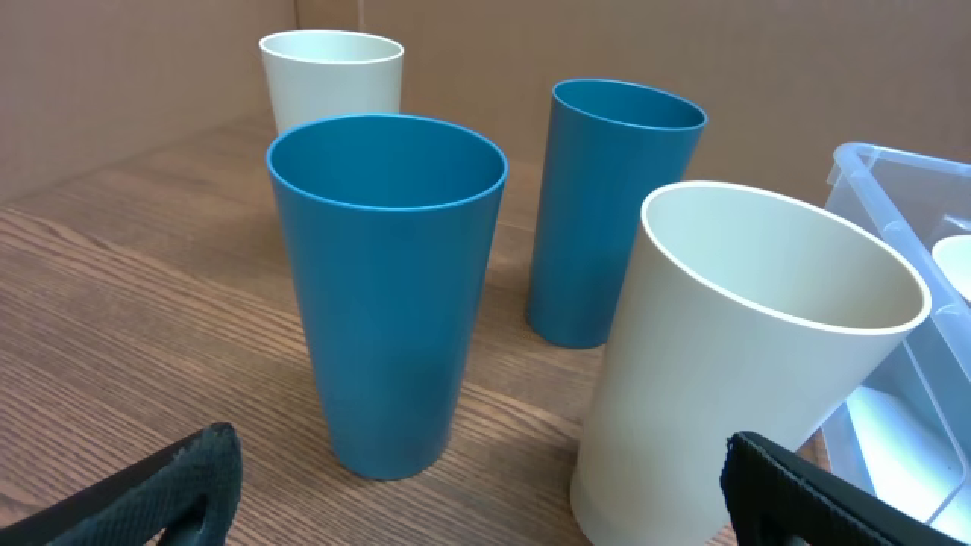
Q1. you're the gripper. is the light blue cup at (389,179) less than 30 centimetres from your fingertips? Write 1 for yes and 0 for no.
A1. 1

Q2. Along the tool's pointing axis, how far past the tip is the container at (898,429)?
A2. 174 millimetres.

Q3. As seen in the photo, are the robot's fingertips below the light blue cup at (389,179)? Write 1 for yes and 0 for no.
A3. 1.

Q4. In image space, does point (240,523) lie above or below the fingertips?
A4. Below.

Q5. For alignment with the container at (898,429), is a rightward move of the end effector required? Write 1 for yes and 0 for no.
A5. 1

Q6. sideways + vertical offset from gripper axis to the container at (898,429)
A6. Right 272 millimetres, then down 161 millimetres.

